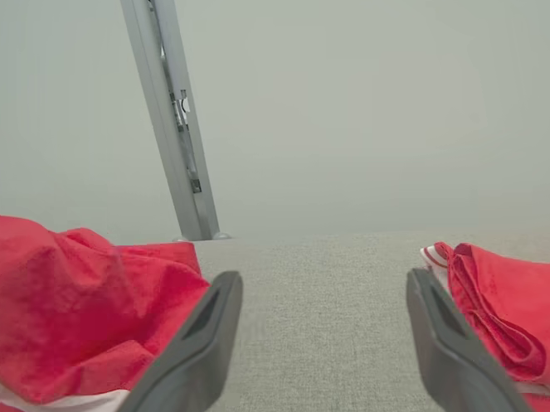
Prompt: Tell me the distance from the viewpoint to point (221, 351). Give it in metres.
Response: about 0.083 metres

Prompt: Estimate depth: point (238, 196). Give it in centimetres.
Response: about 75.6 centimetres

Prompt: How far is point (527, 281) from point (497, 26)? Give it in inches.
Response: about 18.4 inches

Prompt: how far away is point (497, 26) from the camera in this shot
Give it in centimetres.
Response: about 58.7 centimetres

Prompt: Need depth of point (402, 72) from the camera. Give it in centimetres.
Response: about 63.1 centimetres

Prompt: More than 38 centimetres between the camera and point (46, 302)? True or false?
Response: false

